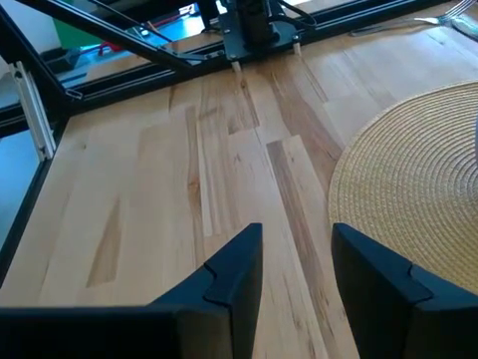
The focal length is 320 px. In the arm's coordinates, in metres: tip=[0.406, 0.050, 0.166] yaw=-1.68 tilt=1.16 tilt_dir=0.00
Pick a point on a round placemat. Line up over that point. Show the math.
Round placemat: at (414, 199)
Spot straight below the gripper: below the image
Gap right in the image ≈ 0.085 m
Gap up in the image ≈ 0.136 m
Image right, in the arm's axes = (cos(yaw), sin(yaw)) = (cos(-1.68), sin(-1.68)) = (-0.109, -0.994)
Image up, in the arm's axes = (-sin(yaw), cos(yaw)) = (0.994, -0.109)
Move = gap right × image right + gap up × image up = 0.085 × (-0.109, -0.994) + 0.136 × (0.994, -0.109) = (0.126, -0.099) m
Target = tip + move = (0.406, 0.050) + (0.126, -0.099) = (0.532, -0.049) m
Distance to move = √(0.126² + (-0.099)²) = 0.160 m
Lined up before the move (within 0.02 m)? 0.160 ≥ 0.02, so no
